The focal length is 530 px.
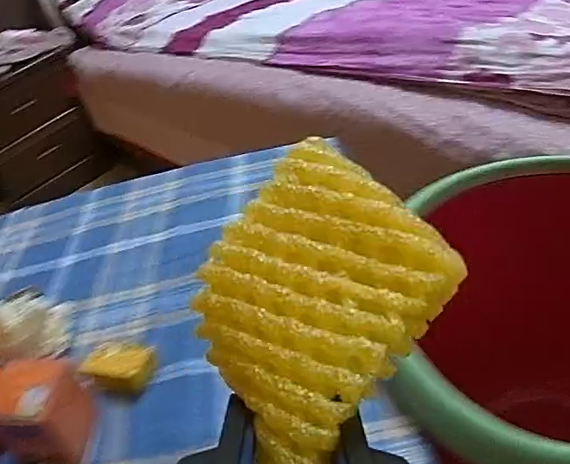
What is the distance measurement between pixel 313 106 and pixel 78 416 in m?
0.74

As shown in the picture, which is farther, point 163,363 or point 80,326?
point 80,326

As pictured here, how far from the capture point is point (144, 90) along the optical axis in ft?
4.49

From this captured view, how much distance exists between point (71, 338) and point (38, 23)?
6.392ft

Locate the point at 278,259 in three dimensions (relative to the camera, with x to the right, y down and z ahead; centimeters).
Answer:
(-0.1, 0.6, 11.5)

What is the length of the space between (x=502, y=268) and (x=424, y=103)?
1.474 ft

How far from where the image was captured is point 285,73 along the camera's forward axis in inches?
39.90

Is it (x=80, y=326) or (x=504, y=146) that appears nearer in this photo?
(x=80, y=326)

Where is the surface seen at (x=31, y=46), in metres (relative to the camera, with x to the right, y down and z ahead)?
(-0.900, -0.679, 1.667)

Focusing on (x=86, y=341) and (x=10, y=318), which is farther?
(x=86, y=341)

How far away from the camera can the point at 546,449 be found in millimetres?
196

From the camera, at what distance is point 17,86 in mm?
1611

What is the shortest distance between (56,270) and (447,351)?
34.2 cm

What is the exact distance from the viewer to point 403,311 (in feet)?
0.32

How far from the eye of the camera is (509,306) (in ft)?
1.39

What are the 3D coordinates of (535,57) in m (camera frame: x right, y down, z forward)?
(0.351, -0.252, 0.663)

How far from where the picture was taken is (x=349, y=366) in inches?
3.83

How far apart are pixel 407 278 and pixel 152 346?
26.2 cm

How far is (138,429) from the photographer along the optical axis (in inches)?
10.94

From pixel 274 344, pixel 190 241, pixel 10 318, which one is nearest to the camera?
pixel 274 344

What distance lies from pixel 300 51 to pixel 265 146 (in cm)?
20.6

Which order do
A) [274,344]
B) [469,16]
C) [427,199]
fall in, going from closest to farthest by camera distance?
[274,344] < [427,199] < [469,16]

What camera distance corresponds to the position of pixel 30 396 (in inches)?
9.62
